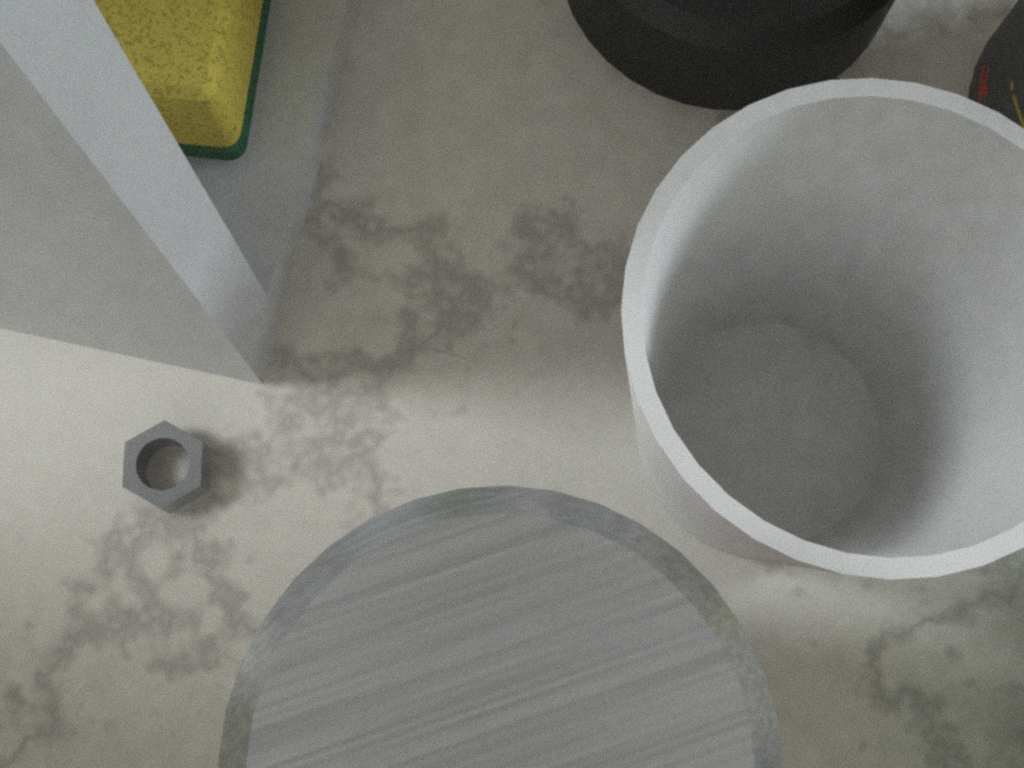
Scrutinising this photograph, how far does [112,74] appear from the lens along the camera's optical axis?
0.17 m

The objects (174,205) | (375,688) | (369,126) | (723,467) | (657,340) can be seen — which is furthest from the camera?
(369,126)

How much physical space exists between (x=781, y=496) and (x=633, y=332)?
96mm

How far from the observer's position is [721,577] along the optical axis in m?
0.28

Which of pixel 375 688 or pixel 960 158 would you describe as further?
pixel 960 158

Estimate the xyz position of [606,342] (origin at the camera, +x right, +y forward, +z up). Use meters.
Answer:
(0.021, 0.290, 0.009)

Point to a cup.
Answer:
(837, 332)

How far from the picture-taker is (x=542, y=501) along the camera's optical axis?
16.1 cm

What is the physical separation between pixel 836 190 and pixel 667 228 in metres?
0.04

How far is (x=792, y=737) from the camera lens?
0.27 metres

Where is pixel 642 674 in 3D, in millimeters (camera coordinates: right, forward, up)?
(15, 154, -34)

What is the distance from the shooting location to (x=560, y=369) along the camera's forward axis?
0.29m

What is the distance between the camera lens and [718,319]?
27.9 cm

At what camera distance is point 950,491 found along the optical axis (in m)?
0.23

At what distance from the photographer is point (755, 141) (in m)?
0.21

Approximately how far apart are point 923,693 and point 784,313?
8.3 centimetres

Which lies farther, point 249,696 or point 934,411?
point 934,411

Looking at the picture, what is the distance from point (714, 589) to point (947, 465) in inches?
3.92
